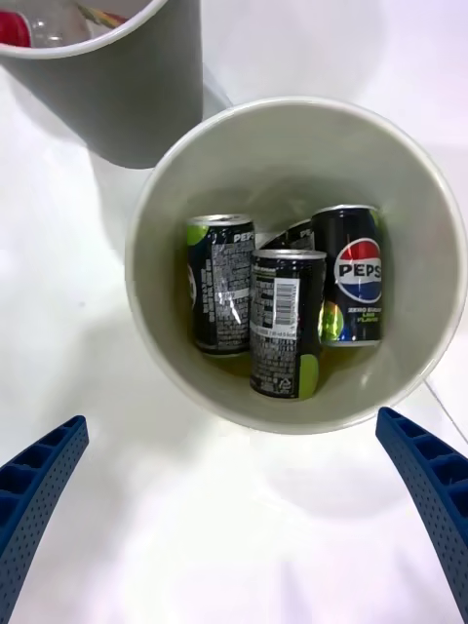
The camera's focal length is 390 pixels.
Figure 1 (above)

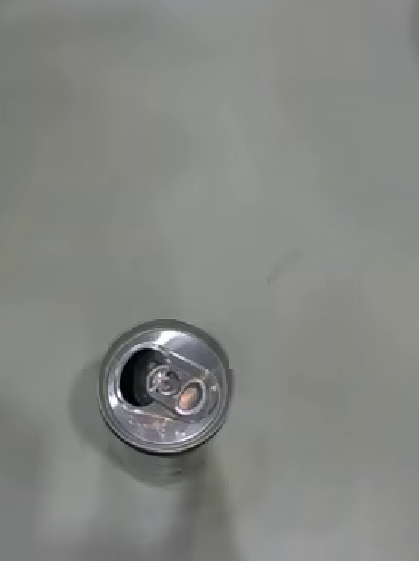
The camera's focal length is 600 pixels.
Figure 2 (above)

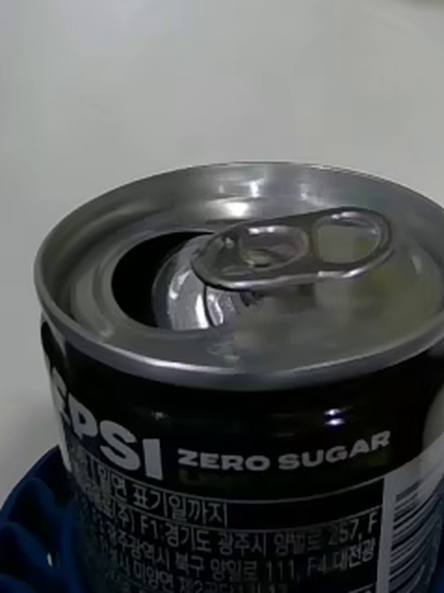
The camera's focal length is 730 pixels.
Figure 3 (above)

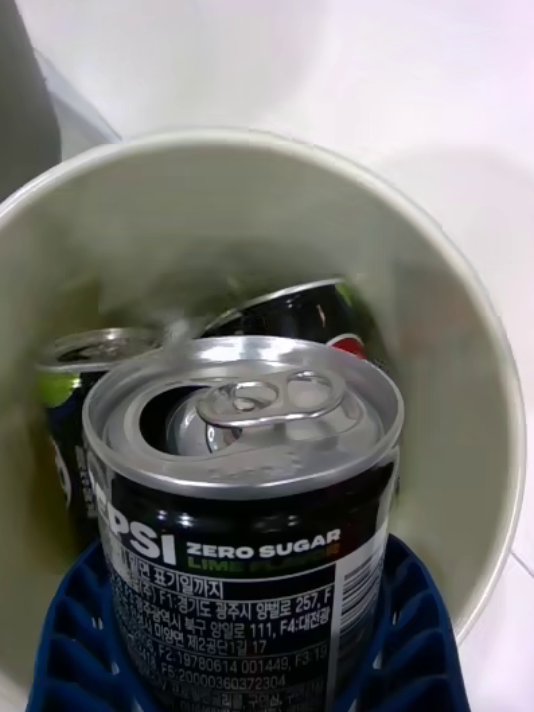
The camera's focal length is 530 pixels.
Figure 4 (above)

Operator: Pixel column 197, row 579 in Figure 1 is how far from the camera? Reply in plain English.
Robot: Maybe 0.442 m.
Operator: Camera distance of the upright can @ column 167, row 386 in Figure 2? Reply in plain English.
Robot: I'd estimate 0.225 m.
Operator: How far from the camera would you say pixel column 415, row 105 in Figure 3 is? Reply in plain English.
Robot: 0.340 m from the camera.
